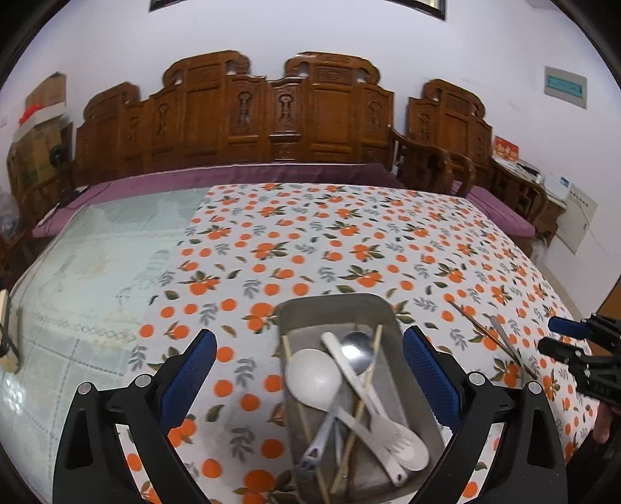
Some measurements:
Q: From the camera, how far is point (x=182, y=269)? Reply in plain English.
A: The estimated depth of point (x=182, y=269) from the camera is 34.4 centimeters.
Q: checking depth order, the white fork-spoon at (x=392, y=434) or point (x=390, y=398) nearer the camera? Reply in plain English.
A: Of the white fork-spoon at (x=392, y=434) and point (x=390, y=398), nearest the camera position is the white fork-spoon at (x=392, y=434).
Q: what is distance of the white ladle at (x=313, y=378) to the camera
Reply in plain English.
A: The white ladle at (x=313, y=378) appears at a camera distance of 20.5 centimeters.
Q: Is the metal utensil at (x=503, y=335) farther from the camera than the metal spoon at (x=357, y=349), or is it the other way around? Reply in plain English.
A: Of the metal utensil at (x=503, y=335) and the metal spoon at (x=357, y=349), the more remote from the camera is the metal utensil.
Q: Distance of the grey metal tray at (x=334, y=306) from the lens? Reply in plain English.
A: The range from the camera to the grey metal tray at (x=334, y=306) is 26.3 centimeters.
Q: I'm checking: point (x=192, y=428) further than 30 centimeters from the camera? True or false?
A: false
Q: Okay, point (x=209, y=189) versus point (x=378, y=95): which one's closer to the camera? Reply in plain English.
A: Comparing point (x=209, y=189) with point (x=378, y=95), the nearer to the camera is point (x=209, y=189).
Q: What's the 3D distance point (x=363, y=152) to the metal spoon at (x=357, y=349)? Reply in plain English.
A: As the crow flies, point (x=363, y=152) to the metal spoon at (x=357, y=349) is 119.9 centimeters.
